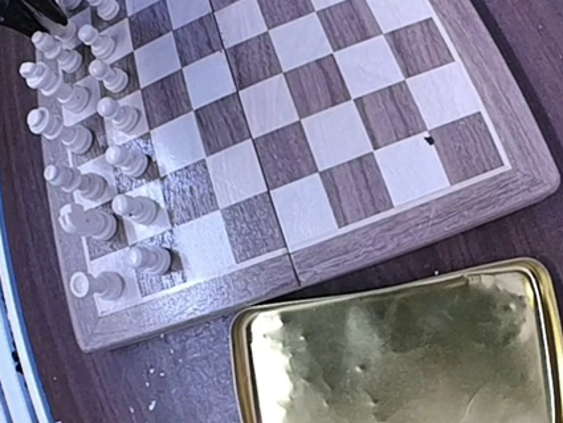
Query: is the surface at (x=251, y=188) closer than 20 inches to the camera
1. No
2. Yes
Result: 2
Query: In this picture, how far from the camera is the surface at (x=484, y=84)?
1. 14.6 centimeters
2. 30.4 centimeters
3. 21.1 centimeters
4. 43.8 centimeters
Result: 3
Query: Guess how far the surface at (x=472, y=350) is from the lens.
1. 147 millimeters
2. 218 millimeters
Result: 2
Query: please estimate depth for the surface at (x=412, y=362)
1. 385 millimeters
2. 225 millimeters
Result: 2
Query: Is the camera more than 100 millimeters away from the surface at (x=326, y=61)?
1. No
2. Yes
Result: 2
